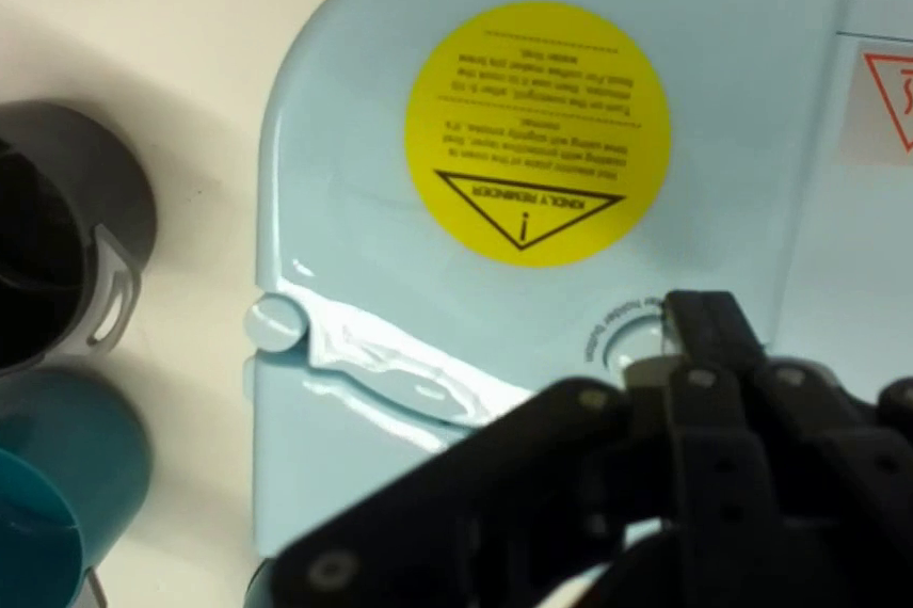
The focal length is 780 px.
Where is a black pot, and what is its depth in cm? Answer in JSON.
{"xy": [107, 168], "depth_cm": 36.1}
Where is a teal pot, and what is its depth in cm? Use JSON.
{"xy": [96, 445], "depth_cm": 40.6}
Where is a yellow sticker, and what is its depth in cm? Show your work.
Position in the image: (539, 125)
Edges: (420, 199), (653, 70)
Span in the image = √((653 − 420)² + (199 − 70)²) = 266 px
Actual span ≈ 6.5 cm
Distance from the camera = focal length × actual span ÷ span in the image = 780 × 6.5 ÷ 266 = 19.1 cm
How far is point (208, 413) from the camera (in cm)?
44.0
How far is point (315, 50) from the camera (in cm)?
18.7
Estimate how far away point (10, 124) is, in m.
0.33
